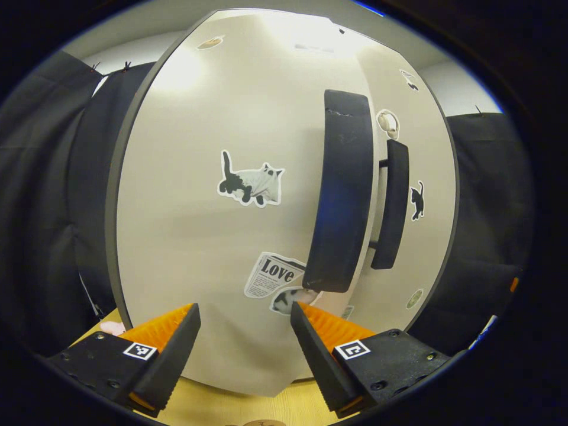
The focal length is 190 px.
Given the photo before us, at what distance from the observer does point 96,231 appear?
17.78 inches

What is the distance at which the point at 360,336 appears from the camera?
0.273 feet

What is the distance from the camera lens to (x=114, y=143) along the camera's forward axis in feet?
1.514

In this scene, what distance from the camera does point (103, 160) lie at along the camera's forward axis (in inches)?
17.68

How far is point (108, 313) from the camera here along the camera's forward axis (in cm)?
44.1

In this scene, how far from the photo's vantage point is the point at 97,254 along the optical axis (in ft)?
1.474

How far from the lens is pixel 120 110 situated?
443mm

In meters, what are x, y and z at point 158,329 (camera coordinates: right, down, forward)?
(-0.071, 0.082, 0.074)

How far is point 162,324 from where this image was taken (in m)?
0.081

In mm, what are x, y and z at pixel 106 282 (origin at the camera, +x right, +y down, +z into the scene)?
(-708, 333, 462)

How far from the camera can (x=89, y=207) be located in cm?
42.5

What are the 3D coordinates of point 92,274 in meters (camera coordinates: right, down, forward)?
(-0.756, 0.291, 0.424)
